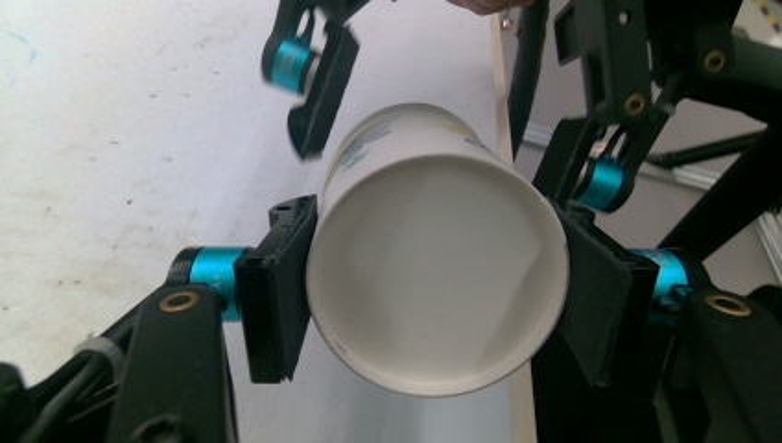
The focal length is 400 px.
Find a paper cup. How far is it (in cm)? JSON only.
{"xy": [438, 264], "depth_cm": 8.2}
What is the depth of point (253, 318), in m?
0.07
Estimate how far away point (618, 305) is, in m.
0.07
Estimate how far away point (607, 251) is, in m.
0.07
